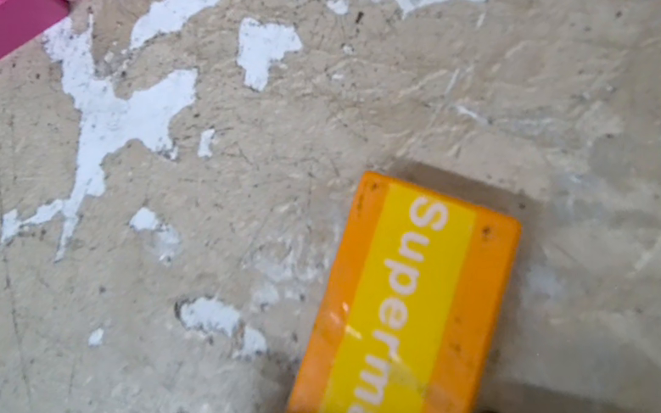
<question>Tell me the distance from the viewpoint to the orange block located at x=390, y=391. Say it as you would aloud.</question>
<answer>four inches</answer>
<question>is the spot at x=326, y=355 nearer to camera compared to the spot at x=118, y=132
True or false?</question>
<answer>true</answer>
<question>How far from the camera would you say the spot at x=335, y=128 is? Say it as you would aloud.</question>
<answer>five inches</answer>
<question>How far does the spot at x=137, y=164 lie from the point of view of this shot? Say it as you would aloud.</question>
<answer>five inches</answer>
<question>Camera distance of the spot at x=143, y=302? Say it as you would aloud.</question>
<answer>five inches</answer>
